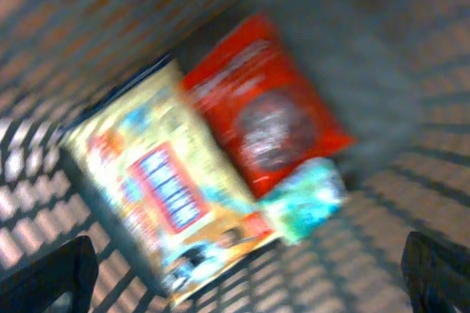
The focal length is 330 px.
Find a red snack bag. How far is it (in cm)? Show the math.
Pixel: (274, 125)
Endpoints: (221, 42), (300, 162)
Size in the image = sqrt((300 - 221)^2 + (162 - 42)^2) = 144 px
Real size ≈ 14.5 cm
Depth = focal length * real size / size in the image = 330 * 14.5 / 144 = 33.2 cm
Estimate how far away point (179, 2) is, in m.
0.28
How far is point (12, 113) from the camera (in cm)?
26.4
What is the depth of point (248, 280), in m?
0.31
